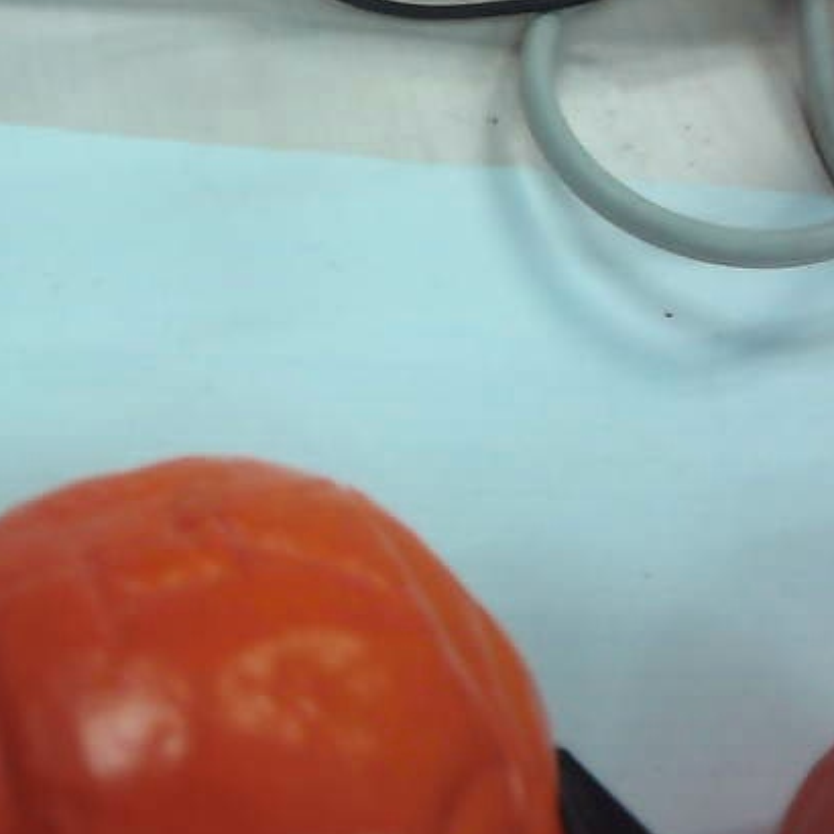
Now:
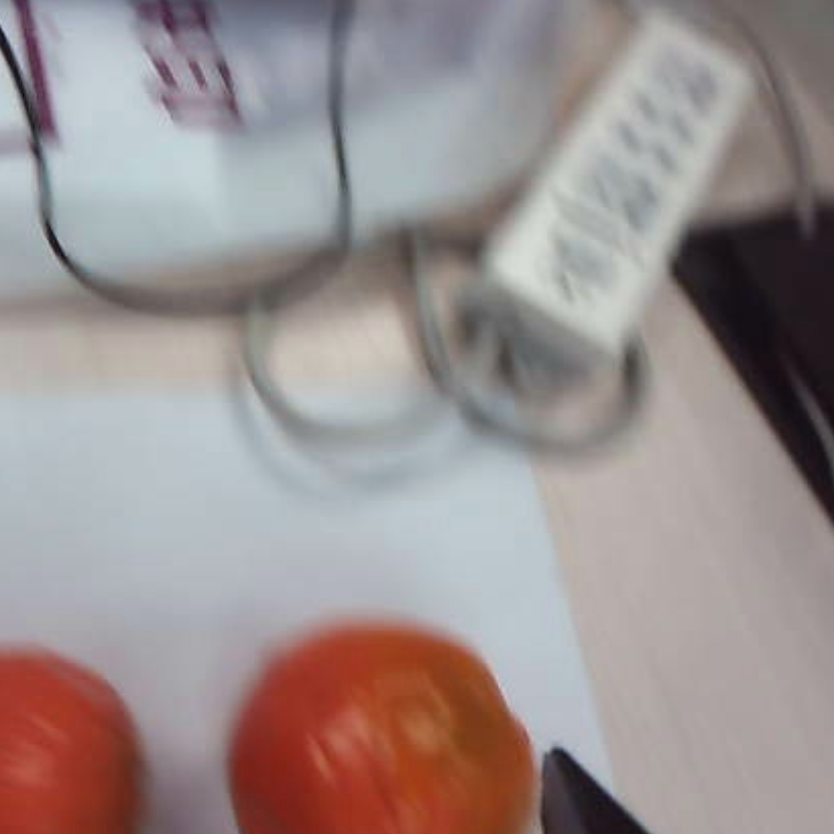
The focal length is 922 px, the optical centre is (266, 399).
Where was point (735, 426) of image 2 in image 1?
out of view
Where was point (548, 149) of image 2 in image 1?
out of view
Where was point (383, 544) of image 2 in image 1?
[762, 444]
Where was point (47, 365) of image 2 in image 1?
[180, 85]
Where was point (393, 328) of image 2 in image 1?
[756, 90]
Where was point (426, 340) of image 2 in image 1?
[820, 114]
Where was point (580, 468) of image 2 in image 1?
out of view
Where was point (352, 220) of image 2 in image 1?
out of view
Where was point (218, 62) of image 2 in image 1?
out of view
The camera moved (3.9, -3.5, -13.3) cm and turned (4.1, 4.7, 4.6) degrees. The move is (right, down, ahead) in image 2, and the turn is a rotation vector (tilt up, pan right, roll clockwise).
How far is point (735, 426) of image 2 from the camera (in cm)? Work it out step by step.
Match in image 1: out of view, so can't triangulate
Depth by eye ≈ 36.4 cm
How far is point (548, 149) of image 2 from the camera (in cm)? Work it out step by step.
Match in image 1: out of view, so can't triangulate
Depth by eye ≈ 36.5 cm
